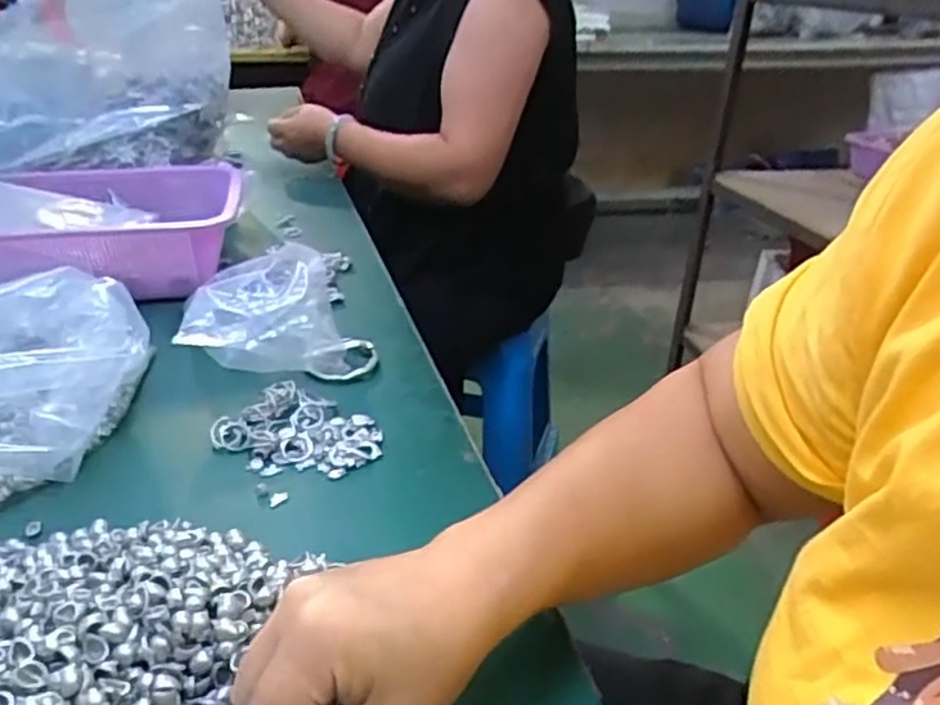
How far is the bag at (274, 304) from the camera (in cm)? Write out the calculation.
Endpoints: (172, 337), (378, 362)
Actual span: about 16.6 cm
Apparent span = sqrt((378 - 172)^2 + (362 - 337)^2) = 208 px
Focal length: about 740 px
Distance = focal length * actual span / apparent span = 740 * 16.6 / 208 = 59.1 cm
